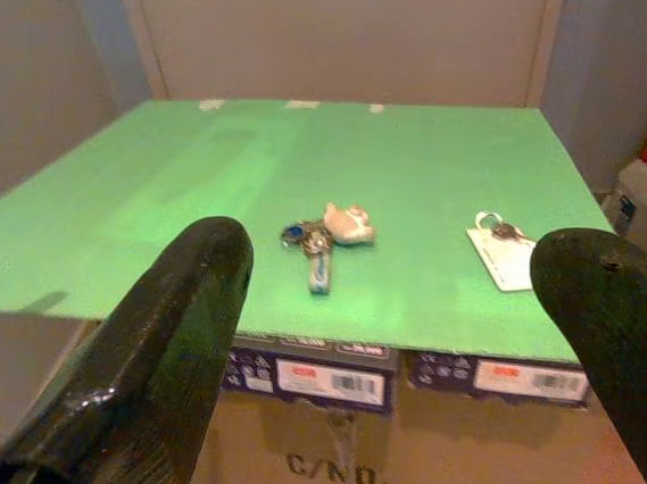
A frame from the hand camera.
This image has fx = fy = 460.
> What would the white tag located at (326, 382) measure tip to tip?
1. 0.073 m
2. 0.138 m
1.
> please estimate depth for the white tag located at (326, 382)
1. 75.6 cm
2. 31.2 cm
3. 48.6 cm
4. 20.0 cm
2.
